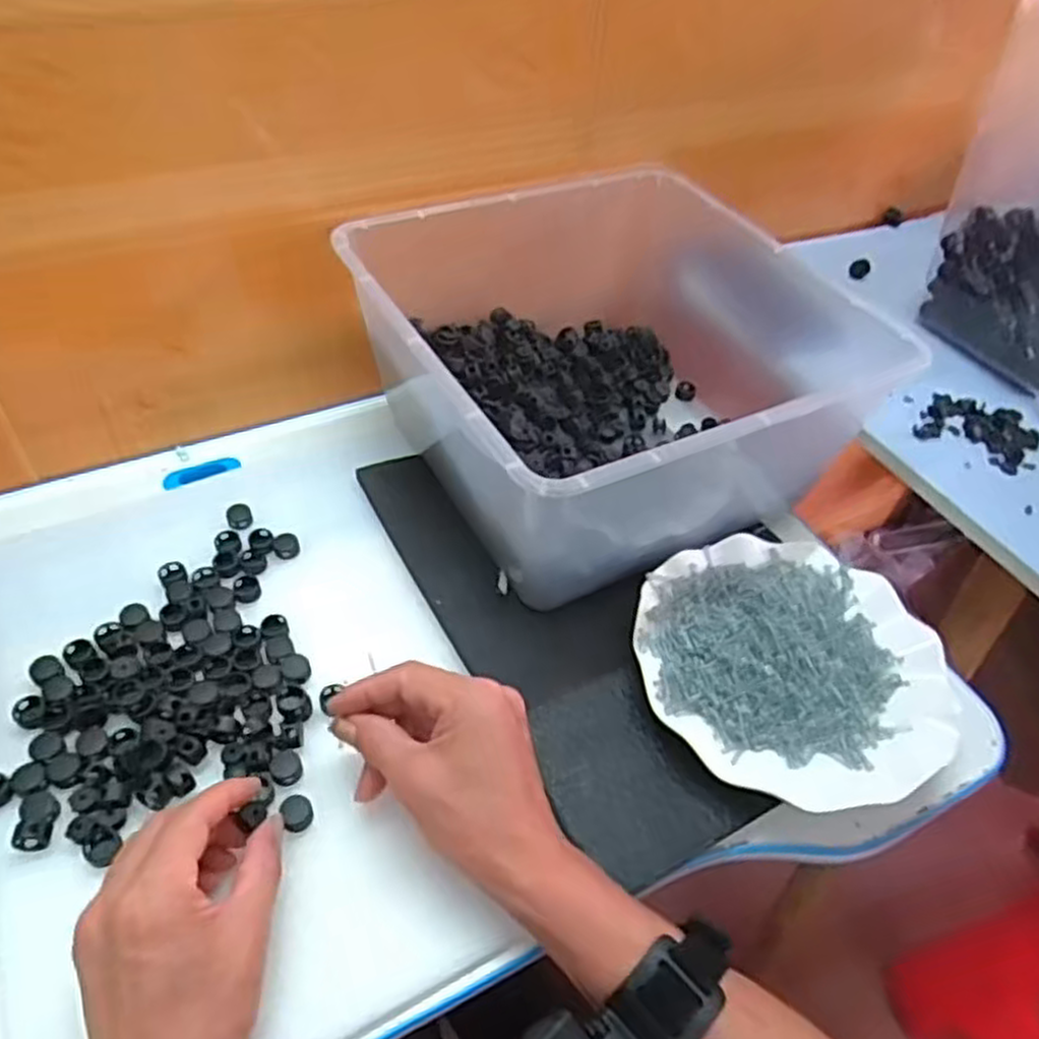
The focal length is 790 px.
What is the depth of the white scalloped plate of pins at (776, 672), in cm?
47.7
